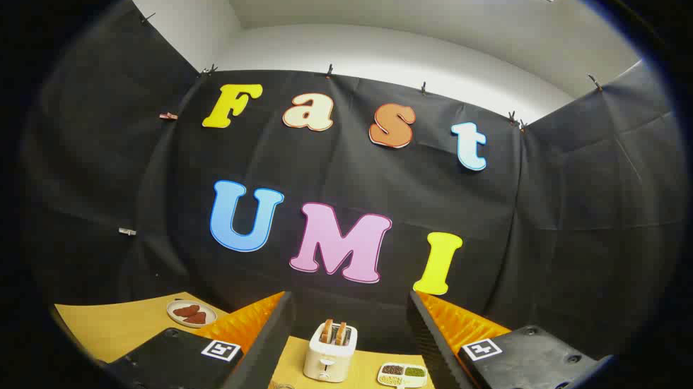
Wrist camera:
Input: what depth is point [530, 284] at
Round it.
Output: About 0.65 meters.
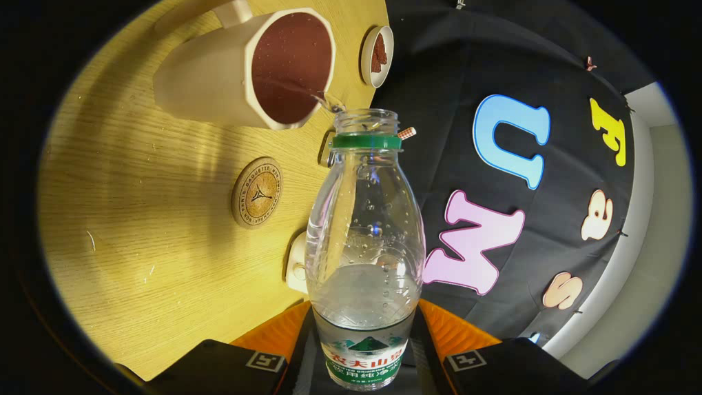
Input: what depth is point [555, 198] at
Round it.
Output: About 0.52 meters.
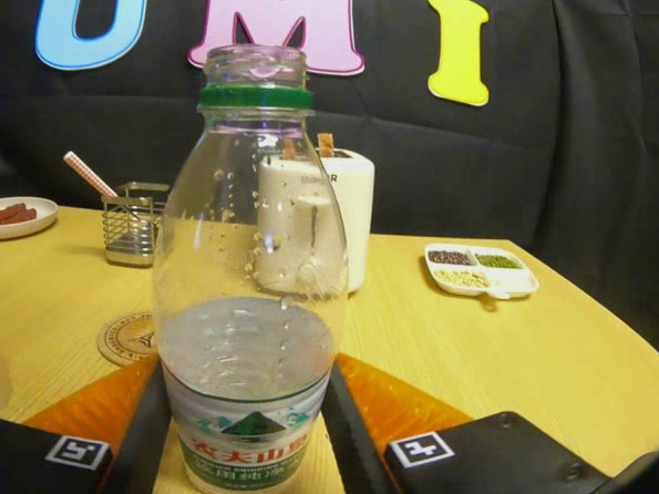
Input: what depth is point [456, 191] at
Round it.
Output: About 0.72 meters.
